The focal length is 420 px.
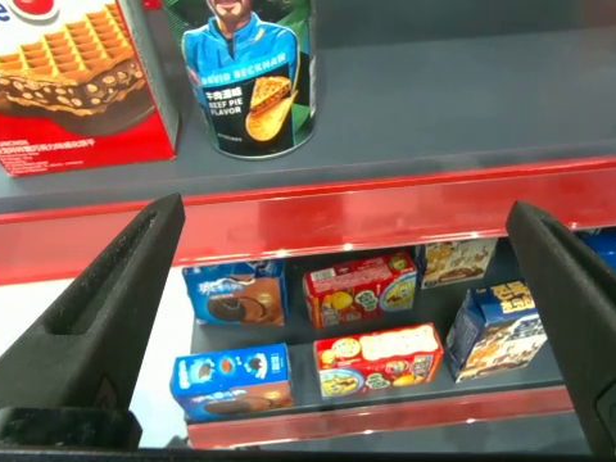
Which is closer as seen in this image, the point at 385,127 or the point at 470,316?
the point at 385,127

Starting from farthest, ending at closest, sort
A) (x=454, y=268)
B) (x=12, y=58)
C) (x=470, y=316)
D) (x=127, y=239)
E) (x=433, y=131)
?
(x=454, y=268) > (x=470, y=316) > (x=433, y=131) > (x=12, y=58) > (x=127, y=239)

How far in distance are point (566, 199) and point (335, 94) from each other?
0.151 metres

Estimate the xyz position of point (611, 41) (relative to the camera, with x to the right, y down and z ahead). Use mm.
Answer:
(224, -140, 308)

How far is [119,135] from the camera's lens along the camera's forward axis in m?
0.228

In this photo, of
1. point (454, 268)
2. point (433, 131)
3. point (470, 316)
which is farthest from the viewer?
point (454, 268)

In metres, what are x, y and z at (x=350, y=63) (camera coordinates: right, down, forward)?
(0.031, -0.118, 0.299)

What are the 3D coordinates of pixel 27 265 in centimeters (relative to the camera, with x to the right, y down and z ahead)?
(-15.6, 1.9, 23.3)

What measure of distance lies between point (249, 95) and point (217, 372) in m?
0.362

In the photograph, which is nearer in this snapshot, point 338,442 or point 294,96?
point 294,96

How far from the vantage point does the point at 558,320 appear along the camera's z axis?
99 millimetres

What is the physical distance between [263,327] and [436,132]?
0.431 meters

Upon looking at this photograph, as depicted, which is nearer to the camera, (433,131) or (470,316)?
(433,131)

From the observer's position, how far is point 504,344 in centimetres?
47.3

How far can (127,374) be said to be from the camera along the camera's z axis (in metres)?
0.091

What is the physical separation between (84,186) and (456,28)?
28.6 centimetres

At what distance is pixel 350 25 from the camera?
1.074 feet

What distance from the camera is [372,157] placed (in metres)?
0.232

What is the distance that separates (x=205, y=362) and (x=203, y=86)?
14.26 inches

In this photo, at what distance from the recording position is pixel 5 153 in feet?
0.748

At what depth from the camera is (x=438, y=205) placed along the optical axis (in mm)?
232

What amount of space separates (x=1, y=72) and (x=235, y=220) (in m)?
0.127

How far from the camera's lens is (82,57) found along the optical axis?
0.194 m
